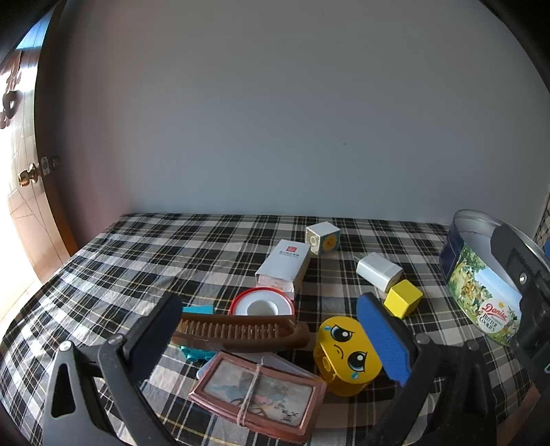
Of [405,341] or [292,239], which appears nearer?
[405,341]

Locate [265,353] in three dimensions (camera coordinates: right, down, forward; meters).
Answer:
(-0.002, 0.085, 0.133)

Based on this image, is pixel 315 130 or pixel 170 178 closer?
pixel 315 130

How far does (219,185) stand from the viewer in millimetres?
387

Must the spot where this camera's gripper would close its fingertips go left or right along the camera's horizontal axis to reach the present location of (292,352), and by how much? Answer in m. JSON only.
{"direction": "right", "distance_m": 0.020}

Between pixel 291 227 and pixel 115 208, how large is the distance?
1.557ft

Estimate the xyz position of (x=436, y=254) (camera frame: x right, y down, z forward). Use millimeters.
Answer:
(265, 31, 253)

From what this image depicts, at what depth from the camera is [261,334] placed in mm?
135

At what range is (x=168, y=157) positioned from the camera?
37.3 cm

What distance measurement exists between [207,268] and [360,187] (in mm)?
285

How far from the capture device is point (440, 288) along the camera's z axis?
0.637 ft

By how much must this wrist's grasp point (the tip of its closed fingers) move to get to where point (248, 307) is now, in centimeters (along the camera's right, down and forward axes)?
(-1.7, 2.9, 4.5)

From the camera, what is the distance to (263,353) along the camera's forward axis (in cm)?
13.3

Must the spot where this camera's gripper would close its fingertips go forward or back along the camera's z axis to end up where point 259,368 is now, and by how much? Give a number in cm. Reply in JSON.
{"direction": "back", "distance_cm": 2.3}

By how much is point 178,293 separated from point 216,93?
1.070 feet

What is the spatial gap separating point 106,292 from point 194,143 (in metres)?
0.297

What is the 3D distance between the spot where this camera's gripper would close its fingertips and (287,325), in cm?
3.6

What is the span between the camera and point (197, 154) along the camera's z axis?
0.362m

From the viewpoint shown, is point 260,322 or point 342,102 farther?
point 342,102

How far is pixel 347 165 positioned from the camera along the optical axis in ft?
1.078

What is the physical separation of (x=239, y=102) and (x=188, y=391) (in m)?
0.394

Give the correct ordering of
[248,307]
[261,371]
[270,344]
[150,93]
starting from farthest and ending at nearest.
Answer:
[150,93] → [248,307] → [270,344] → [261,371]

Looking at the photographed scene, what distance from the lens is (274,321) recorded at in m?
0.143

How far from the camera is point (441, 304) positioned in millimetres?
173

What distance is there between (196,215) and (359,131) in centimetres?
34.3

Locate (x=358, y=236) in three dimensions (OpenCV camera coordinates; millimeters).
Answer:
(142, 3, 312)

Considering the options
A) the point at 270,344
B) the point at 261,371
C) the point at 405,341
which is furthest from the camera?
the point at 270,344
